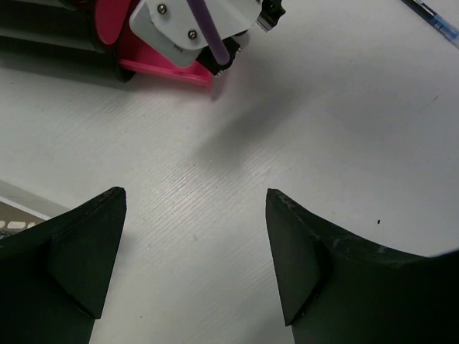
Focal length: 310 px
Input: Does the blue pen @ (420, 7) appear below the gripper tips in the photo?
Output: no
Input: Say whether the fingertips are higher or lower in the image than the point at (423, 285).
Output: higher
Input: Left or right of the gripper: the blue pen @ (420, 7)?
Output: right
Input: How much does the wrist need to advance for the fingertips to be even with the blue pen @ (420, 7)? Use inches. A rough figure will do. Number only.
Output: 11
